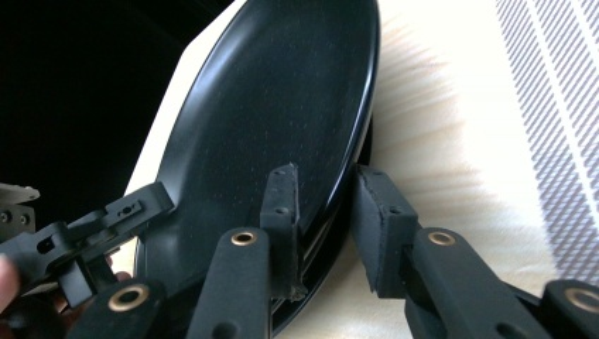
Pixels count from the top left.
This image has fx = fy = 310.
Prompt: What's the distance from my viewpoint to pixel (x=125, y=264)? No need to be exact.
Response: 36cm.

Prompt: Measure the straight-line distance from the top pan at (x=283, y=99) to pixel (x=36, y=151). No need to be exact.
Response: 122cm.

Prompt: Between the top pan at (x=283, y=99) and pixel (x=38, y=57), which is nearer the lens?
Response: The top pan at (x=283, y=99).

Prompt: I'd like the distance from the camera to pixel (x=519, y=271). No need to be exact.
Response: 10cm.

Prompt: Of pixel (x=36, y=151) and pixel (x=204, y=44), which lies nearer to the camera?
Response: Pixel (x=204, y=44).

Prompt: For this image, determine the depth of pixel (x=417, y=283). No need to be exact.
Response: 7cm.

